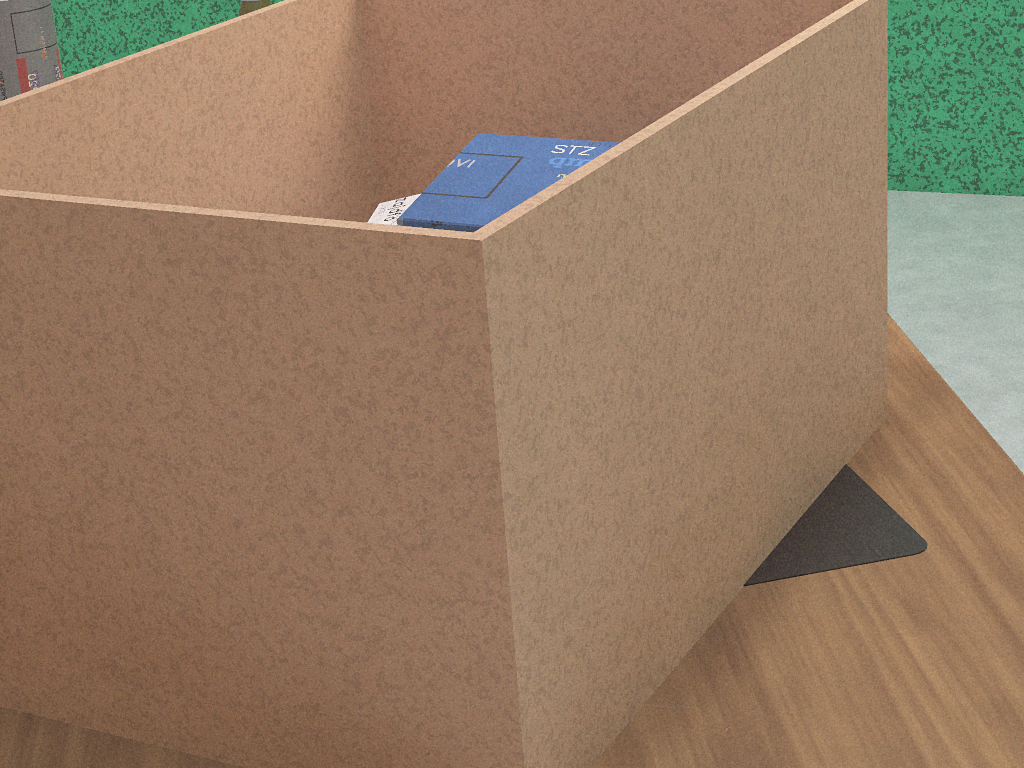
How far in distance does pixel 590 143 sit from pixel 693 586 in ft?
0.855

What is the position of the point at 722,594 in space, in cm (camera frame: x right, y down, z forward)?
(8.9, 8.9, 82.6)

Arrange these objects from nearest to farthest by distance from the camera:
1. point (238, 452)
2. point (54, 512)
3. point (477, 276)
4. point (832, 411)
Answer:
point (477, 276), point (238, 452), point (54, 512), point (832, 411)

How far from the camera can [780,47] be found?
2.708 ft

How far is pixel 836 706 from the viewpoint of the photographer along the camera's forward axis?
0.752m

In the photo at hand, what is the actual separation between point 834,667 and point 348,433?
0.787 ft

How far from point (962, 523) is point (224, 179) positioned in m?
0.394

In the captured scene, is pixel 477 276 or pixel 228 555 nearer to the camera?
pixel 477 276

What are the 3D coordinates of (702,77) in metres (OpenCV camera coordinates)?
(0.096, -0.154, 0.982)

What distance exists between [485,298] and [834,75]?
0.324 m

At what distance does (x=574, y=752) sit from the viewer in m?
0.710

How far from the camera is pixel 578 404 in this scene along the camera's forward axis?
0.679 metres

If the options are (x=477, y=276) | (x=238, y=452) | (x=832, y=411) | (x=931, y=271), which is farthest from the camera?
(x=931, y=271)

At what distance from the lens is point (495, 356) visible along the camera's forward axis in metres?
0.621

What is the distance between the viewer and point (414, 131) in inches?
42.33

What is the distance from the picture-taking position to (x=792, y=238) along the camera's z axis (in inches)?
33.52

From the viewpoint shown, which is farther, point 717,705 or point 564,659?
point 717,705

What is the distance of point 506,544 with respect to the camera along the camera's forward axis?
64.3 cm

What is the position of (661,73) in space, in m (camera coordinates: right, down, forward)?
(0.076, -0.157, 0.992)

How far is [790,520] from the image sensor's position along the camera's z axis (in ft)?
2.928

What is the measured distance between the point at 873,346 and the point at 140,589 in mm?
411

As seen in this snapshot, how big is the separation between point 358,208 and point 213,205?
0.437 ft
